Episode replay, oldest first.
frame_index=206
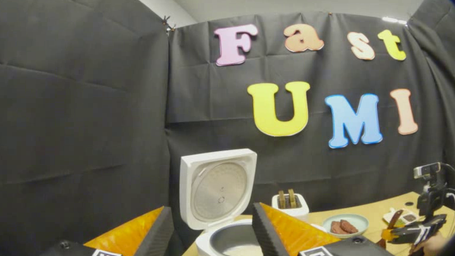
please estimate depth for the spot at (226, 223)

approx. 22.8 inches

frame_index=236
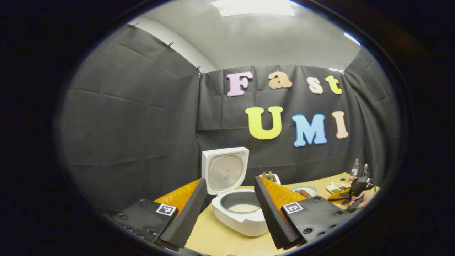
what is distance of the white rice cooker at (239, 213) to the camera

approx. 14.1 inches

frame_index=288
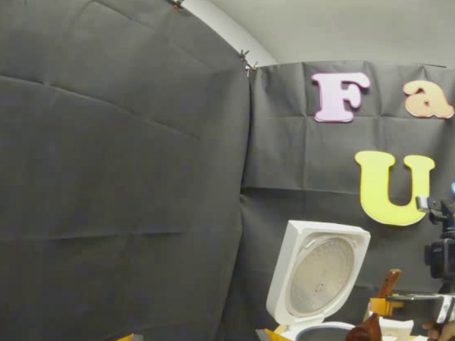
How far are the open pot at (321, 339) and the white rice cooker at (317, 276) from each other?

approx. 7.9 inches

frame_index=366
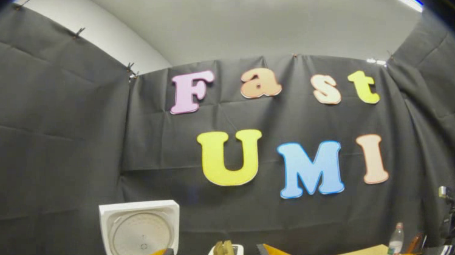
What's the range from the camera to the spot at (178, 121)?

approx. 48.1 inches

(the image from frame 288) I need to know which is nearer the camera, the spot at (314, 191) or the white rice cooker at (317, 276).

the white rice cooker at (317, 276)

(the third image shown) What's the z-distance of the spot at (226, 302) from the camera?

approx. 46.6 inches

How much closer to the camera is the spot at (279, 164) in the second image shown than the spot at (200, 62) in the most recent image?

20.2 inches

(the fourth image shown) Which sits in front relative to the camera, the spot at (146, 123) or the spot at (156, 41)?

the spot at (146, 123)

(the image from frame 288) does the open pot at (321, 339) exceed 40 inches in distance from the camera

no

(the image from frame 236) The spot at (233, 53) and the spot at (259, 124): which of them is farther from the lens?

the spot at (233, 53)

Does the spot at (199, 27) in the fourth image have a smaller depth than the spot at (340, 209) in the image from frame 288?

no

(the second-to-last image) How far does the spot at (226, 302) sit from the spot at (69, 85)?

approx. 50.0 inches

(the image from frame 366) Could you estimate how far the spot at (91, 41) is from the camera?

approx. 40.2 inches

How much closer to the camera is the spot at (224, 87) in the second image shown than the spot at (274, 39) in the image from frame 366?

51.5 inches

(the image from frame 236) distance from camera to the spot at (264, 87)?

approx. 43.2 inches

